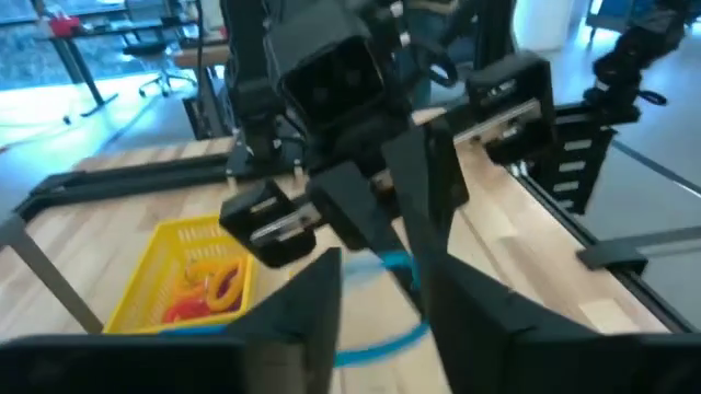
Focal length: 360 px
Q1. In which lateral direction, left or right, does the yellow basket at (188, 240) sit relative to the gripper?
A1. Left.

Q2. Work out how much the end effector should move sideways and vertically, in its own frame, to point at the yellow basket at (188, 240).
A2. 19.6 cm to the left, 12.3 cm down.

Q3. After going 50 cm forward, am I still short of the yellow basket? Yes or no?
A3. No.

